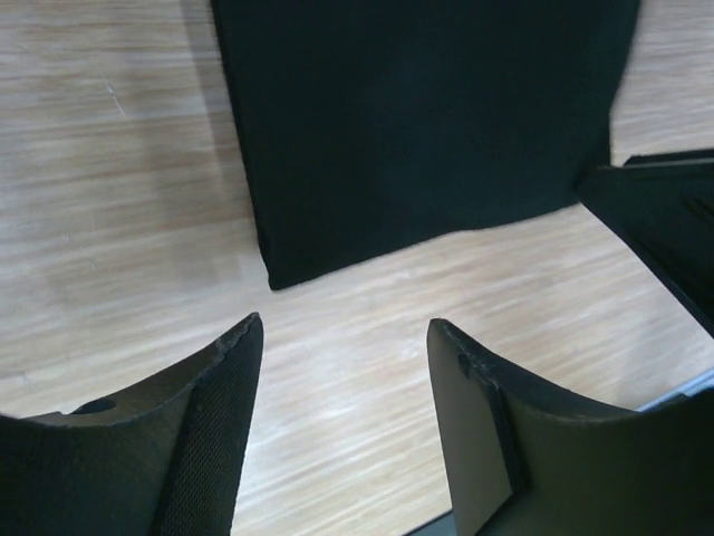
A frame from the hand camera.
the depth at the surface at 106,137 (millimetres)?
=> Around 123 mm.
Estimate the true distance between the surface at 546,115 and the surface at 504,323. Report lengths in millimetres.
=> Around 120 mm.
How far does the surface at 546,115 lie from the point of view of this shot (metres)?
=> Around 0.187 m.
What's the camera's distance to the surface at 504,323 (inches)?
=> Around 10.1 in.
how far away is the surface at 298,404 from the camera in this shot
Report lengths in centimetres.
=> Around 21.0 cm.
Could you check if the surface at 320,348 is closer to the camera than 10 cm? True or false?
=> False.
